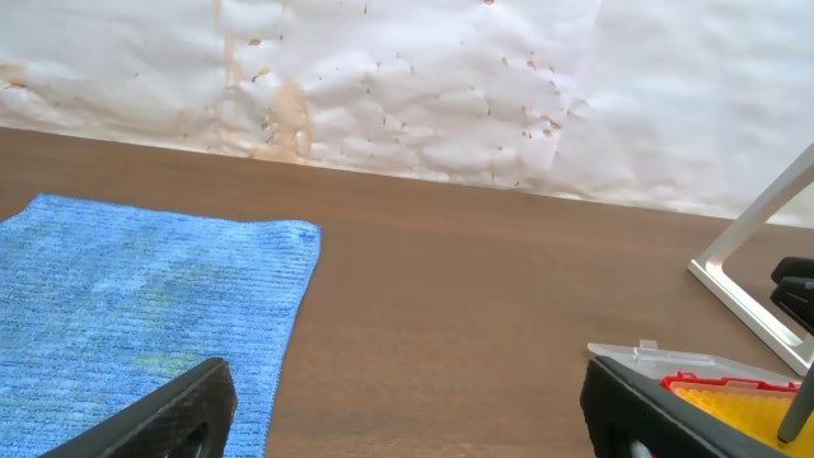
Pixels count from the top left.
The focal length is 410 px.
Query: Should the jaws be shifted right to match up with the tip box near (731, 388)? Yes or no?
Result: Yes.
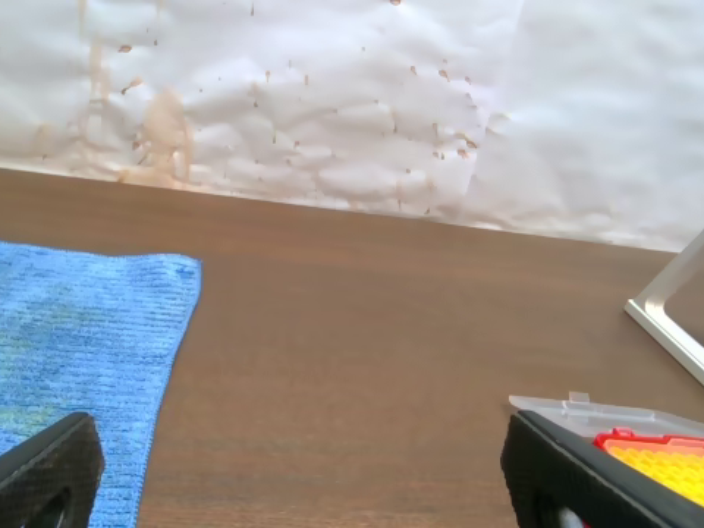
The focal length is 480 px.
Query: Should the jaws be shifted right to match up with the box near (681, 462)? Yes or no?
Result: Yes.
